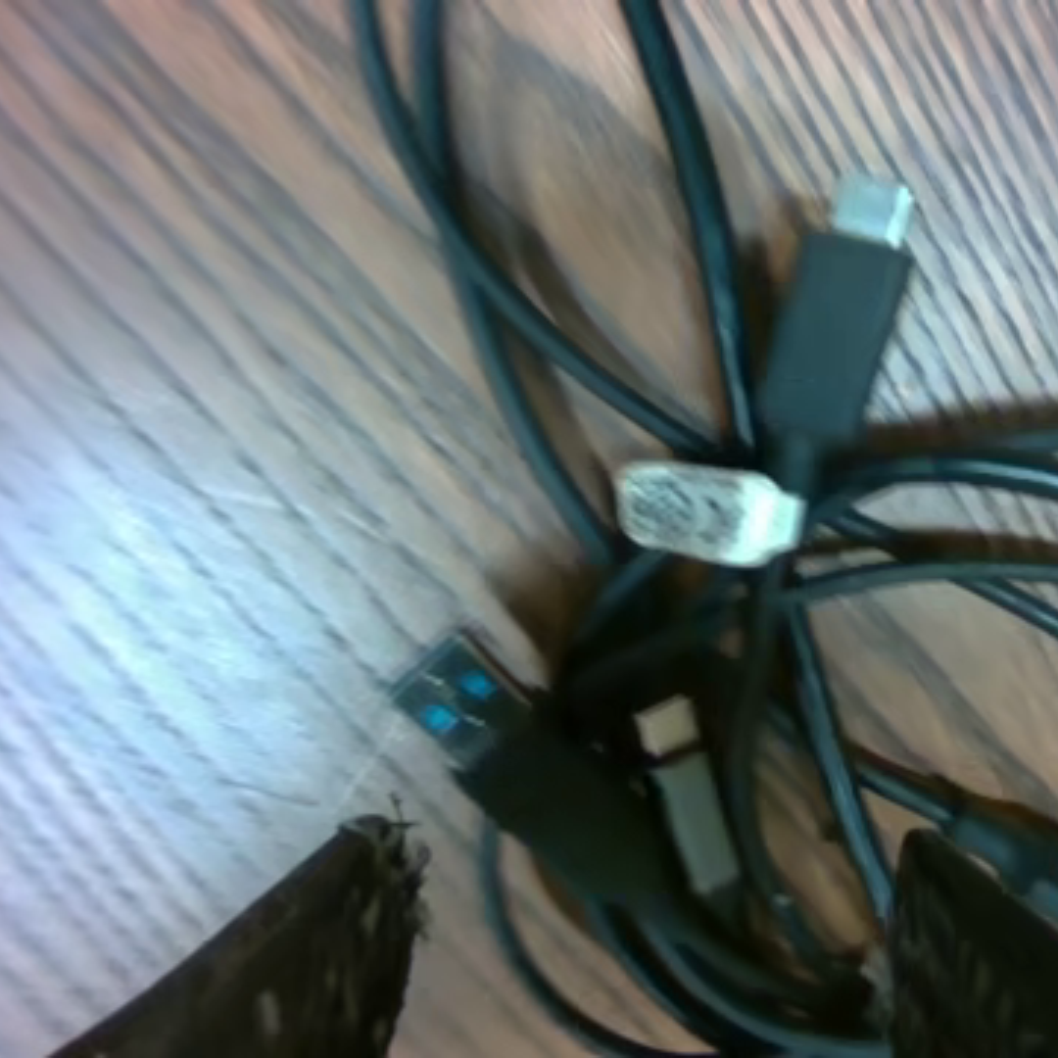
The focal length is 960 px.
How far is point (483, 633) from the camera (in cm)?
13.2
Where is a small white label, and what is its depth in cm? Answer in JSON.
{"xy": [715, 515], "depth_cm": 11.3}
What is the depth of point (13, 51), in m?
0.116
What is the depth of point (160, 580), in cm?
13.0
